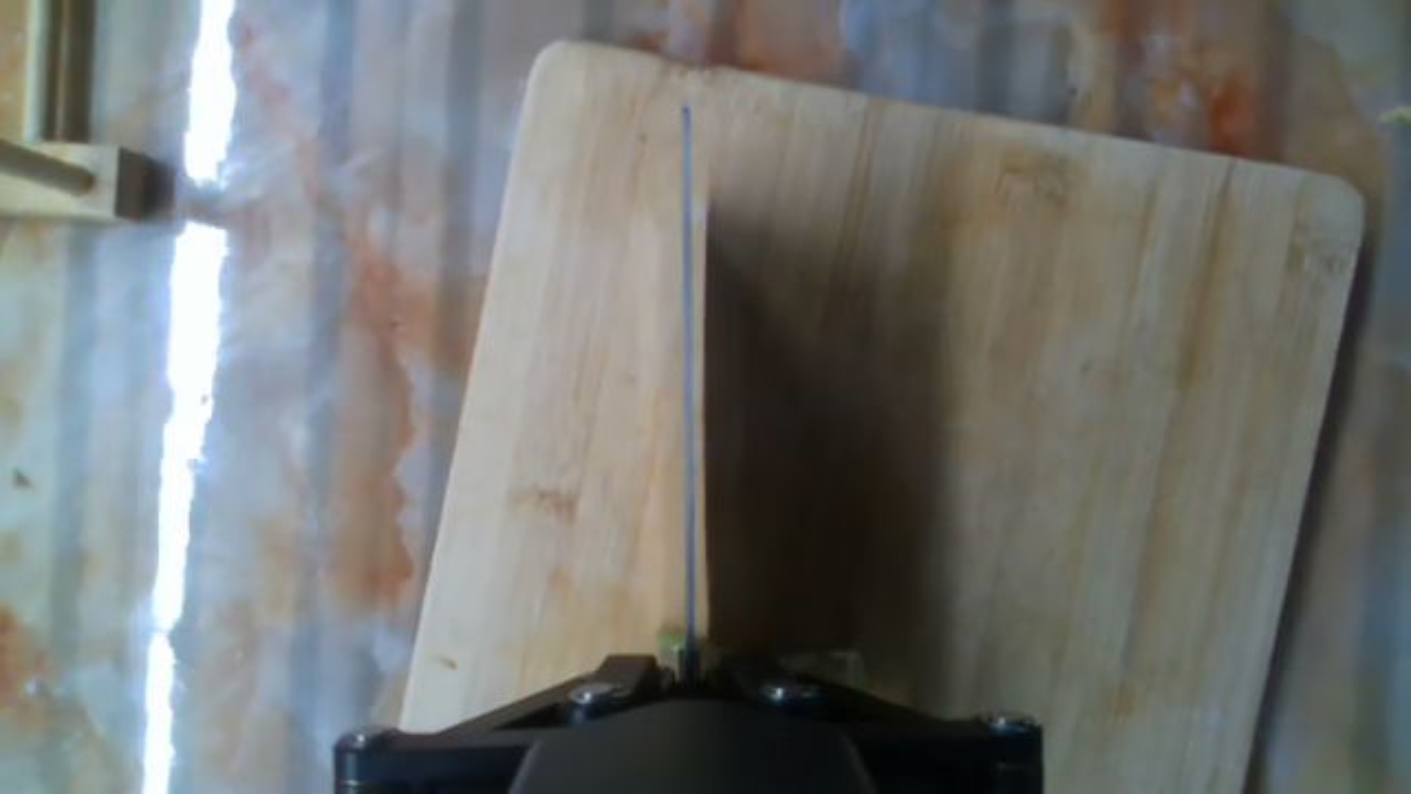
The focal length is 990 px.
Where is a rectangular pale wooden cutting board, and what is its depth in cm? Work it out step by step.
Pixel: (1026, 305)
Opposite edges: (469, 381), (1294, 527)
Size in pixels = sqrt((1294 - 469)^2 + (527 - 381)^2) = 838 px
Actual size ≈ 23.3 cm
Depth = focal length * actual size / size in pixels = 990 * 23.3 / 838 = 27.5 cm
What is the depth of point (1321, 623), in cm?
29.0
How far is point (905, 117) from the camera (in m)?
0.279
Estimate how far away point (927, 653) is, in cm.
28.1
